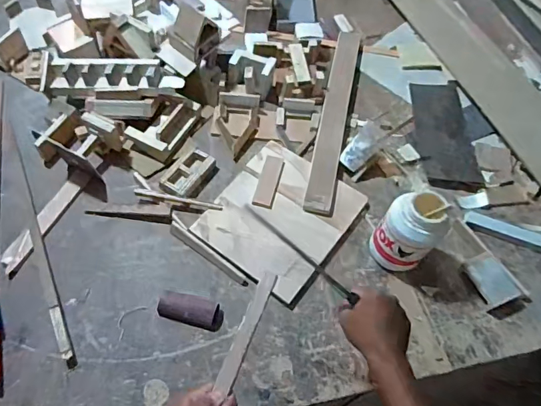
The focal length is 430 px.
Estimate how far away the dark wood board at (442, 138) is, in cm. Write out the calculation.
Edge pixels: (425, 85), (457, 190)
Actual size ≈ 24.0 cm
Apparent size = √((457 − 425)² + (190 − 85)²) = 110 px
Depth = focal length × actual size / apparent size = 430 × 24.0 / 110 = 93.8 cm
